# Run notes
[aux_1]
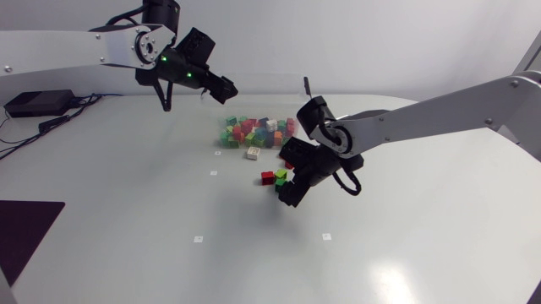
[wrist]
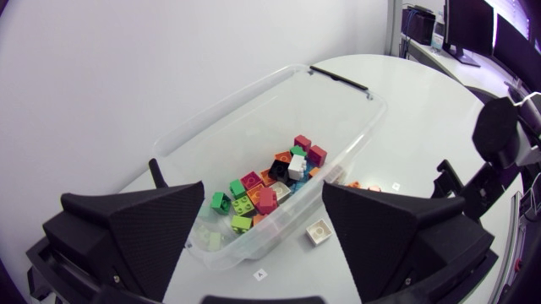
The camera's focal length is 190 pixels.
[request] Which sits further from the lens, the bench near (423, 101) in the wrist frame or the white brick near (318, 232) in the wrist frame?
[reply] the bench
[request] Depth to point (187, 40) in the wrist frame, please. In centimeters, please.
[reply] 38.2 cm
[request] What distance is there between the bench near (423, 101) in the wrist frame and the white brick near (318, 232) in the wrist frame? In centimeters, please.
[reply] 54.1 cm
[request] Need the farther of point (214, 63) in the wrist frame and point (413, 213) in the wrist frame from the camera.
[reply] point (214, 63) in the wrist frame
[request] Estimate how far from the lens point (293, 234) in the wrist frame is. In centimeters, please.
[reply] 28.4 cm
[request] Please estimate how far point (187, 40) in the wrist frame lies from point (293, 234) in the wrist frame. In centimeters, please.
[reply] 45.8 cm
